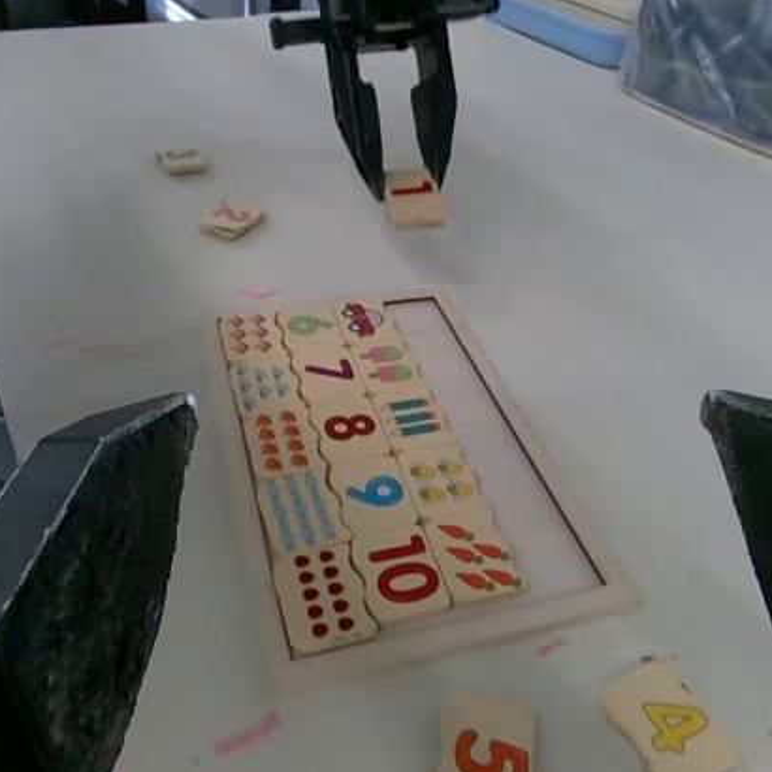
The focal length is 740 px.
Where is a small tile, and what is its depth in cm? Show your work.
Location: (394, 562)
Opposite edges: (366, 584), (433, 561)
Size in the image = √((433 − 366)² + (584 − 561)²) = 71 px
True size ≈ 2.5 cm
Distance = focal length × true size / size in the image = 740 × 2.5 / 71 = 26.1 cm
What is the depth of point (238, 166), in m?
0.50
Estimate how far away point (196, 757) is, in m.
0.21
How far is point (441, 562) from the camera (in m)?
0.26
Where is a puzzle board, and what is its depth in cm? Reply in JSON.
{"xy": [311, 492], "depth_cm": 27.8}
